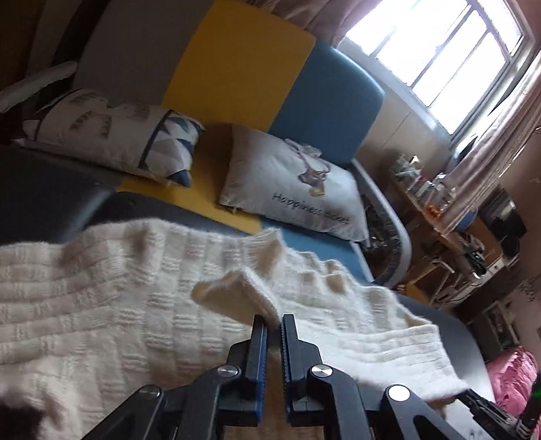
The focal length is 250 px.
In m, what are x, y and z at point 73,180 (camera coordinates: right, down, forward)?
(-0.229, -0.056, 0.227)

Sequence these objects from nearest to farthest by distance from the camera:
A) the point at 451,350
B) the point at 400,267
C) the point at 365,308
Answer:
the point at 365,308 → the point at 451,350 → the point at 400,267

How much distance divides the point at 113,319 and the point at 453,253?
1.61m

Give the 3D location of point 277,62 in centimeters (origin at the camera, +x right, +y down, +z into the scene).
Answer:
(2.0, -52.8, 72.0)

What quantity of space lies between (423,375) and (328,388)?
0.29m

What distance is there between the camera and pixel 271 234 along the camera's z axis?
269mm

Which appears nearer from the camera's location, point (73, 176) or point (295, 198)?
point (73, 176)

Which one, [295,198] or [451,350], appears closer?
[451,350]

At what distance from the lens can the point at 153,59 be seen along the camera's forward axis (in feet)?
2.02

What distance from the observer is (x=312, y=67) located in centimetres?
75.2

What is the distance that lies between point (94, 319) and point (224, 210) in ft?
1.65

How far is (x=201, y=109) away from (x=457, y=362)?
37.99 inches

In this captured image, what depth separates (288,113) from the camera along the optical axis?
81.6 centimetres

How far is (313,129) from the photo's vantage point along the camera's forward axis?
86.5 cm

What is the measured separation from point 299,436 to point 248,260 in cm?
16.7

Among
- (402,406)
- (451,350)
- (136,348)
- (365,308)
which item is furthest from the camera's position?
(451,350)

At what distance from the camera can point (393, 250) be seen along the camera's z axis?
688mm

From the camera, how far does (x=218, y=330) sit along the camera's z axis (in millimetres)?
172

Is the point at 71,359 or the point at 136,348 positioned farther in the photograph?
the point at 136,348

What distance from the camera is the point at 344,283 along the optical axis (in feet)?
0.96

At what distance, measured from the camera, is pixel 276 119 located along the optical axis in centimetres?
81.9

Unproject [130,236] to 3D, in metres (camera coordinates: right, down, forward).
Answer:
(-0.115, 0.011, 0.185)

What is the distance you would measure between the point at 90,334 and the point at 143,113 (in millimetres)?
610
